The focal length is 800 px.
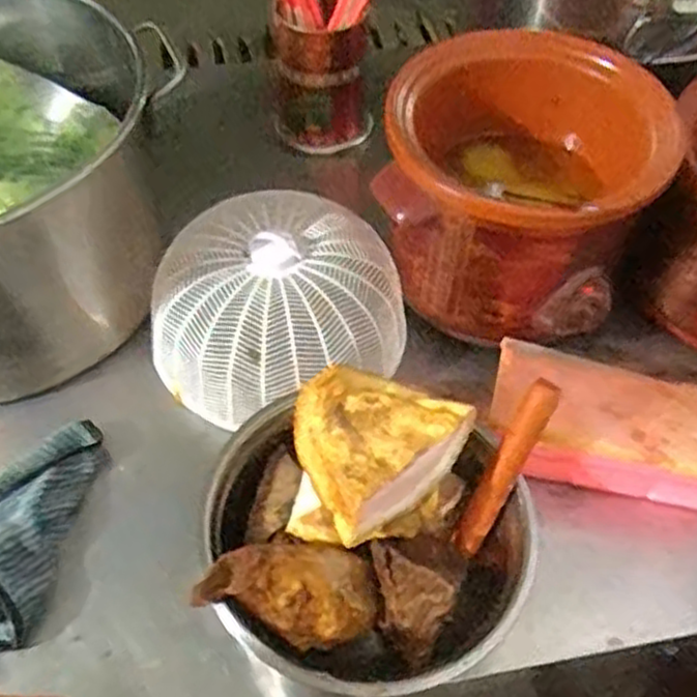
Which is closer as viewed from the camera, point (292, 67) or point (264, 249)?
point (264, 249)

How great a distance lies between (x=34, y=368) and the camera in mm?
703

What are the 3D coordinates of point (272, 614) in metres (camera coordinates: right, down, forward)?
(-0.052, 0.184, 0.551)

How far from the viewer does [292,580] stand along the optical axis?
1.798 ft

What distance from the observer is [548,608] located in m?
0.602

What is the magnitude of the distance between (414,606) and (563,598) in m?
0.128

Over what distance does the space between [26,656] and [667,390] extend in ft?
1.798

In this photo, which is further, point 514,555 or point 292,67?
point 292,67

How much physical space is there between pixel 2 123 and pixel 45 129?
43mm

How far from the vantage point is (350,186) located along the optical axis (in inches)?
38.72

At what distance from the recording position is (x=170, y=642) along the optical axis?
1.978 ft

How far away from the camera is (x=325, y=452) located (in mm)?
579

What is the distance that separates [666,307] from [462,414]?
303 millimetres

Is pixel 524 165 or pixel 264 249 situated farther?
pixel 524 165

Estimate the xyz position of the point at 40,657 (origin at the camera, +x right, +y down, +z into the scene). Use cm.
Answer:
(-23.1, 23.2, 59.5)

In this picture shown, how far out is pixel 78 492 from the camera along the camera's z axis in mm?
658

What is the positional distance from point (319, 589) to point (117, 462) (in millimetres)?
235

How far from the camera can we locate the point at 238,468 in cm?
63.2

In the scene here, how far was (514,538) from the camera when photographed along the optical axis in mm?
606

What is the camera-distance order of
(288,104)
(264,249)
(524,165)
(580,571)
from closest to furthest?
(580,571)
(264,249)
(524,165)
(288,104)

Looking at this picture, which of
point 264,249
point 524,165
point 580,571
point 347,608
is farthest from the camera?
point 524,165

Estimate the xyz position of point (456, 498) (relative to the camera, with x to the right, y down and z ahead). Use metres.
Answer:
(0.084, 0.118, 0.628)

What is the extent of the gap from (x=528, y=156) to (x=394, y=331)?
220mm
